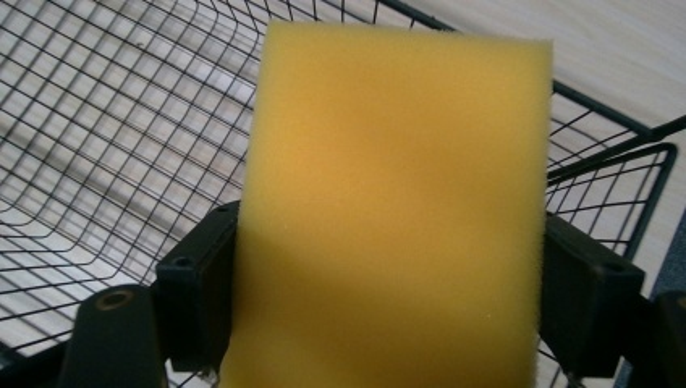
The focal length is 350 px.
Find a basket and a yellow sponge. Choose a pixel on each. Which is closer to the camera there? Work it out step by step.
Basket: at (130, 73), depth ≈ 19.0 cm
Yellow sponge: at (387, 280), depth ≈ 6.7 cm
Compare the depths: 6.7 < 19.0
Closer to the camera: yellow sponge
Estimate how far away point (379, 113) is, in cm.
6.9
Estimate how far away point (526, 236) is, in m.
0.07
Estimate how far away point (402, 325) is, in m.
0.07
